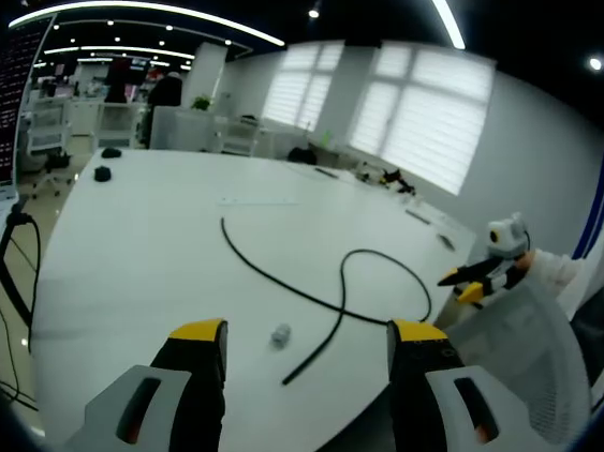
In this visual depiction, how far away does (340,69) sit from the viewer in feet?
9.23

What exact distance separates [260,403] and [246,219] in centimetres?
45.3

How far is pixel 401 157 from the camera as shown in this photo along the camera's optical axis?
8.010 ft

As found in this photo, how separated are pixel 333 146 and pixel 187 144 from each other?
226.2 centimetres

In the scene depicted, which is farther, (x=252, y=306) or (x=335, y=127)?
(x=335, y=127)

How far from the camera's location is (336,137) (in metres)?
3.05

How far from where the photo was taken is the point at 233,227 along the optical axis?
0.52m

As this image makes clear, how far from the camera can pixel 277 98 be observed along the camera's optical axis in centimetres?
380.1

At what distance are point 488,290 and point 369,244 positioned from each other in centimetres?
41.6

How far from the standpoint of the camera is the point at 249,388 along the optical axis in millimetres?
209

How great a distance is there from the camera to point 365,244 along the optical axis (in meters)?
0.67

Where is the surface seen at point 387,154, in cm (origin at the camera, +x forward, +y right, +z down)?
(255.8, 105.5, -87.6)

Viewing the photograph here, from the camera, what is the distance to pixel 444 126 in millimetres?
2003

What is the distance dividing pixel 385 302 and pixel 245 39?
5446mm

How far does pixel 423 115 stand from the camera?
2152mm

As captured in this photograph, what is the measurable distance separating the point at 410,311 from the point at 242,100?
541.0 centimetres

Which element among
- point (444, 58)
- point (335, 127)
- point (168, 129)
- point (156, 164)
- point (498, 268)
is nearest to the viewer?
point (498, 268)

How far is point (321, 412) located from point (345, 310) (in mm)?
207

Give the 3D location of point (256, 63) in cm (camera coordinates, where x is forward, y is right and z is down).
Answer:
(414.4, -104.7, -369.8)

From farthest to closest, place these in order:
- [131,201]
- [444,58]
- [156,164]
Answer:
[444,58] > [156,164] > [131,201]

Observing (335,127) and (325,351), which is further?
(335,127)

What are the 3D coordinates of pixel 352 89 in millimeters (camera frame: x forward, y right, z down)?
(2740, 709, -1934)

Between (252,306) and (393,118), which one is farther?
(393,118)
